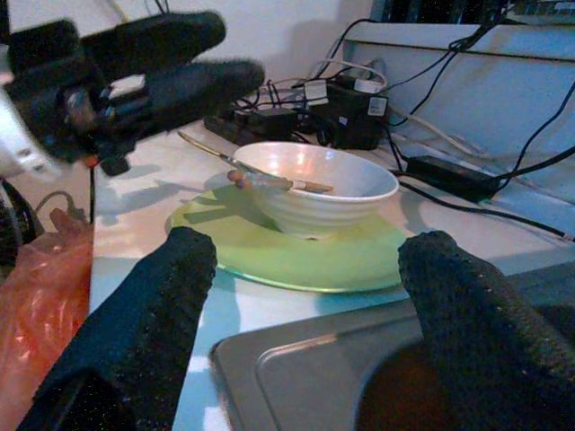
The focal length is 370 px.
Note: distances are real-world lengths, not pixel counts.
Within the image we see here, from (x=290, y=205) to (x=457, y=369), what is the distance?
0.230 meters

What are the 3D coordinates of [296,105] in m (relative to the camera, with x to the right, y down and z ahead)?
(0.031, -0.246, 0.831)

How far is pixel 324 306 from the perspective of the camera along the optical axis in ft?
0.877

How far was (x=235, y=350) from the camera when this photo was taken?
0.711 feet

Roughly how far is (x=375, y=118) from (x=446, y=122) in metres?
0.135

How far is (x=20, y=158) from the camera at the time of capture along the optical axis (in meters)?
0.175

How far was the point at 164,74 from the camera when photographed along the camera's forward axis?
16.4 cm

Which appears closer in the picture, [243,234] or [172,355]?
[172,355]

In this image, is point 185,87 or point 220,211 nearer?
point 185,87

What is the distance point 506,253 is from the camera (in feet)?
1.263

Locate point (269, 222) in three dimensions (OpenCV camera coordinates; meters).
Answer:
(-0.014, 0.011, 0.369)

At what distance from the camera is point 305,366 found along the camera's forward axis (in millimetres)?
213

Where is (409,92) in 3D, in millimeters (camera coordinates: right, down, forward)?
(238, -225, 675)

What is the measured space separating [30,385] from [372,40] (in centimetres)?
81.7

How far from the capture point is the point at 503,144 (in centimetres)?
50.9

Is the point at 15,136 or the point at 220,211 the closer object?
the point at 15,136

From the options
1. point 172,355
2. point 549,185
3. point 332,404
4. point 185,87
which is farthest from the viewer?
point 549,185

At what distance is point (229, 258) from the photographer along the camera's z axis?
29.7cm

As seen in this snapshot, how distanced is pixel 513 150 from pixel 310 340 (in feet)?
1.436

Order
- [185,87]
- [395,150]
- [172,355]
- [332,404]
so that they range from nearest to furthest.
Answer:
[172,355]
[185,87]
[332,404]
[395,150]

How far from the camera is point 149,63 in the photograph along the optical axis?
0.682ft

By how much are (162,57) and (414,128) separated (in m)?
0.565

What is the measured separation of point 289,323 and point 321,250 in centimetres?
10.2
